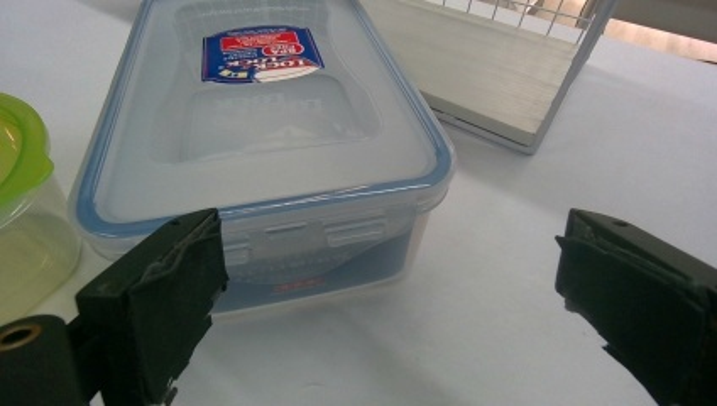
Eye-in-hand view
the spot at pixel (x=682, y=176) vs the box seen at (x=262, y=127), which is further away The spot at pixel (x=682, y=176)
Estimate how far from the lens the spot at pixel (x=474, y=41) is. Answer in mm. Approx. 305 mm
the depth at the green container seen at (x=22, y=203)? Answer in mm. Approx. 118 mm
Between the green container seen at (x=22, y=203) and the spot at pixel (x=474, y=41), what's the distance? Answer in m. Approx. 0.309 m
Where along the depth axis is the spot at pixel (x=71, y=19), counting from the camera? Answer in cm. Approx. 33.8 cm
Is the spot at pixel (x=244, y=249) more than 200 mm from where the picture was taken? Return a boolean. False
